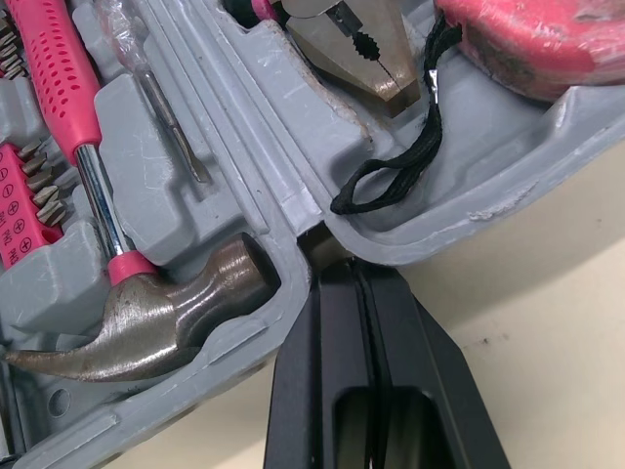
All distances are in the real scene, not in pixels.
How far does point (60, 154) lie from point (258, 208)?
0.289 feet

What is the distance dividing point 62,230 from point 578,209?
14.8 centimetres

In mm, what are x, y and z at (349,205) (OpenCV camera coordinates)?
(7, -7, 84)

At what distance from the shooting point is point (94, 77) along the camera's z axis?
0.449 feet

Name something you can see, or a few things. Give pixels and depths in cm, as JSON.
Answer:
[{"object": "hammer", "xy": [146, 321], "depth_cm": 9.6}]

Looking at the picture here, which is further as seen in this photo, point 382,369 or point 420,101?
point 420,101

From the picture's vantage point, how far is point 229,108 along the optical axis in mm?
105

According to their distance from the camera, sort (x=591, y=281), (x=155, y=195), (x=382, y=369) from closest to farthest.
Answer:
(x=382, y=369), (x=591, y=281), (x=155, y=195)

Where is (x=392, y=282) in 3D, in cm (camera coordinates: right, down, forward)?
(1.6, 1.0, 8.1)

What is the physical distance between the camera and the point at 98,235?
11.3 cm

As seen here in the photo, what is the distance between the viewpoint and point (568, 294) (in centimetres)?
8.3

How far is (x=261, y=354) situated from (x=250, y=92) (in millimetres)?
70

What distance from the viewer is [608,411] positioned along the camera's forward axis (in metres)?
0.076

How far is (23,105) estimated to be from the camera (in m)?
0.139

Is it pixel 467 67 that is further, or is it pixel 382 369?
pixel 467 67

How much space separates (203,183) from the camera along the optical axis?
0.107 metres

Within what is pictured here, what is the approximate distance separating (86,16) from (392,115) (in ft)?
0.434

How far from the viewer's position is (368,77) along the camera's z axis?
9.4 centimetres
